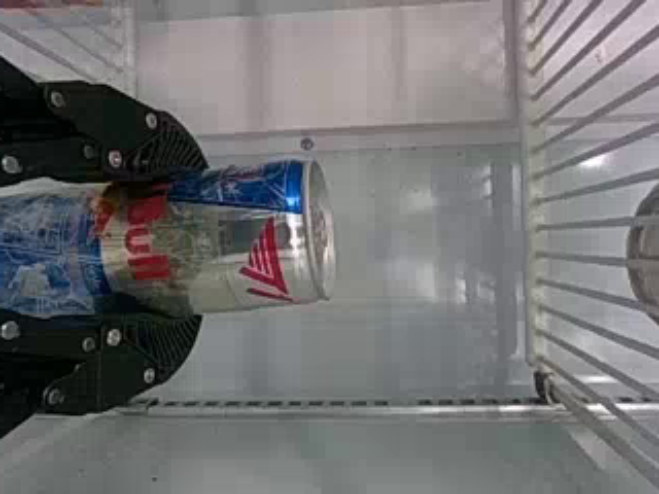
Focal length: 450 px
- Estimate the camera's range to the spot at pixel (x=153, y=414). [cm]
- 29.4 cm
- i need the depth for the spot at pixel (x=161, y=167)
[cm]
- 15.4 cm
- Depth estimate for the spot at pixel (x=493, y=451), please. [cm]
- 22.6 cm
